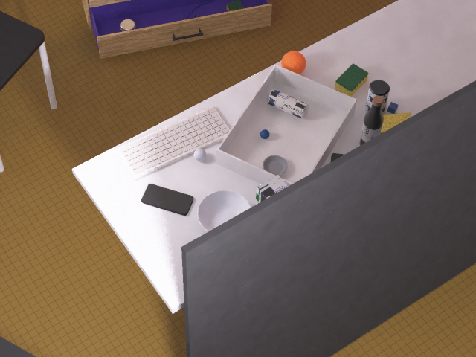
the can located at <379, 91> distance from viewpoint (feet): 11.2
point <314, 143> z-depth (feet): 11.2
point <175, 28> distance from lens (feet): 15.4
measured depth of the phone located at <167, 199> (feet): 10.8
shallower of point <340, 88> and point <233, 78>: point <340, 88>
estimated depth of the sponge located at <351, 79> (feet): 11.6
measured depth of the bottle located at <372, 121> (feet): 10.8
